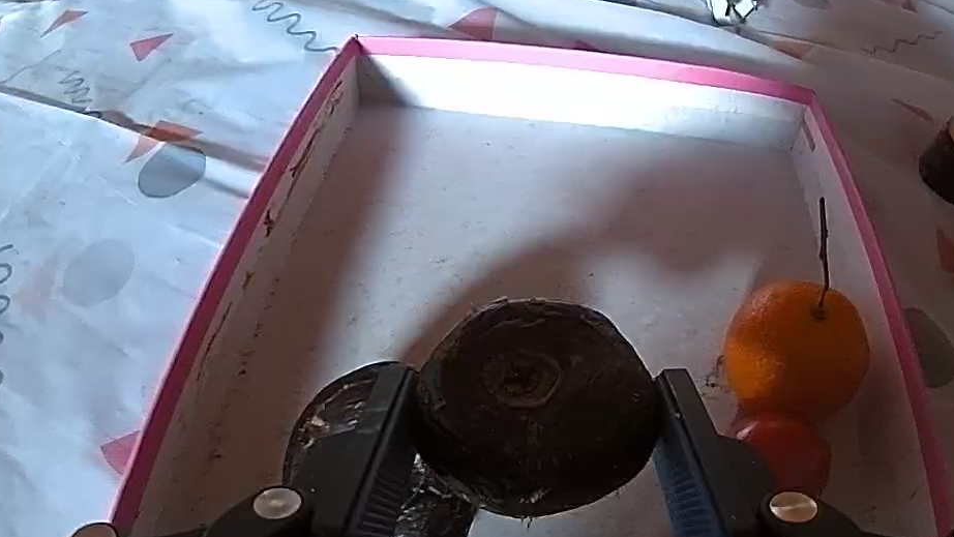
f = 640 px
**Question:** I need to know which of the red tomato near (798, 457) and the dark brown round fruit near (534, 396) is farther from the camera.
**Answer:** The red tomato is the farther one.

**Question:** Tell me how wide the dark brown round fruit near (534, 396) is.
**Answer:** It's about 4.1 cm across.

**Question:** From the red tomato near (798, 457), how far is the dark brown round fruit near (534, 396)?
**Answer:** It's about 7.5 cm.

